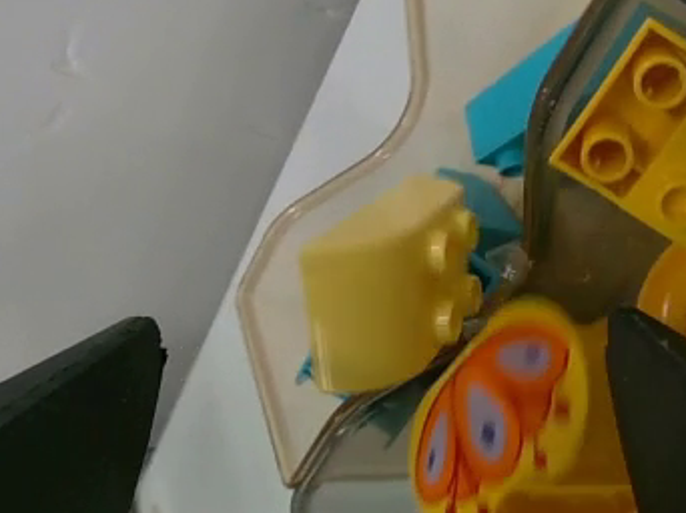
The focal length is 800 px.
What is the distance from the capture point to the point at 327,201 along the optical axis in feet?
0.845

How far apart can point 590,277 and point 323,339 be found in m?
0.066

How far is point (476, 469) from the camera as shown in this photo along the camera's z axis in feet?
0.580

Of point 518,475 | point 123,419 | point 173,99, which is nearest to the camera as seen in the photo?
point 123,419

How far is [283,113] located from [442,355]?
1.123 feet

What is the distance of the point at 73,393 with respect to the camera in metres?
0.116

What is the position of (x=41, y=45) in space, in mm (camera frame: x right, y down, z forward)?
(-162, -114, 435)

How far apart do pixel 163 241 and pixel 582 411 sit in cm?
41.6

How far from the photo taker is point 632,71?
0.463 feet

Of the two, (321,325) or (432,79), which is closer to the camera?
(321,325)

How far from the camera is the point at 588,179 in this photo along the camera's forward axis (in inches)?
5.81

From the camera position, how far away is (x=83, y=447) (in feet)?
0.390

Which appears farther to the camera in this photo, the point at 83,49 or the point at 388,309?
the point at 83,49

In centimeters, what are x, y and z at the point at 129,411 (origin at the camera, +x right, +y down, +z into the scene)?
(-3.5, 2.6, 13.7)

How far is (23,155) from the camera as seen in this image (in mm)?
467

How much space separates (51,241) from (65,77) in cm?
10.9

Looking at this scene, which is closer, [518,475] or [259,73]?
[518,475]

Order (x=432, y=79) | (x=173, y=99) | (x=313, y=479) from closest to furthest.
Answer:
(x=313, y=479) < (x=432, y=79) < (x=173, y=99)

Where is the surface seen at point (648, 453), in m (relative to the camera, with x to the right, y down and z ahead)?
(0.048, 0.031, 0.121)

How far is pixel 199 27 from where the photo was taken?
0.461 meters

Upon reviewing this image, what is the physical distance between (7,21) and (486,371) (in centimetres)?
35.4

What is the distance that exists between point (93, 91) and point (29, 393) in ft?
1.255

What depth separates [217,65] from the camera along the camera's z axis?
47.7 centimetres
